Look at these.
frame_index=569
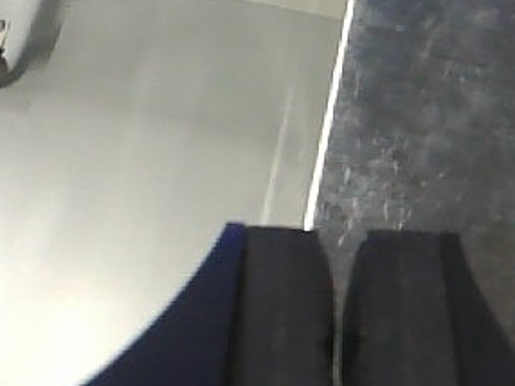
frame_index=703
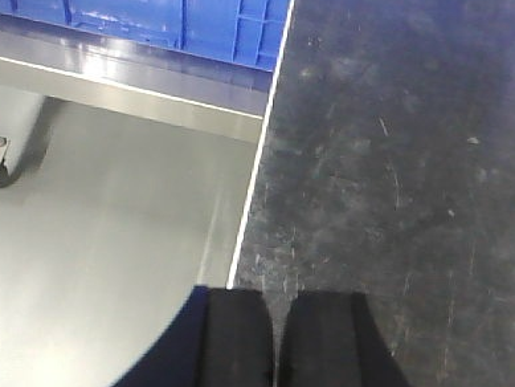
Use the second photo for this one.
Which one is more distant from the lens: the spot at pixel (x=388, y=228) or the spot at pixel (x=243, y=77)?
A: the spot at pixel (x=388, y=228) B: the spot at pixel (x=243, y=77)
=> B: the spot at pixel (x=243, y=77)
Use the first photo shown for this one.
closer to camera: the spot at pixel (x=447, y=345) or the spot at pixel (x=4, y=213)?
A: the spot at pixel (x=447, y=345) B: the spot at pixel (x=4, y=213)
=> A: the spot at pixel (x=447, y=345)
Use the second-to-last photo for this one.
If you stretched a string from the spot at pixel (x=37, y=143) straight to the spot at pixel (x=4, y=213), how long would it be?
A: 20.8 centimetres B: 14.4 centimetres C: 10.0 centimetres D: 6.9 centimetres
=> C: 10.0 centimetres
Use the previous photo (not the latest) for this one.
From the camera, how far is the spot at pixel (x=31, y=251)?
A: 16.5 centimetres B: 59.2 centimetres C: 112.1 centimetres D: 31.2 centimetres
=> C: 112.1 centimetres
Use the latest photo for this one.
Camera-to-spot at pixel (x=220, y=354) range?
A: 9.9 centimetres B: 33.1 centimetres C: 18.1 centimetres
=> A: 9.9 centimetres
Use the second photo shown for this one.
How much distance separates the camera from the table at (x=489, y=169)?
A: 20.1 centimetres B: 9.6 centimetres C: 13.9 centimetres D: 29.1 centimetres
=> D: 29.1 centimetres
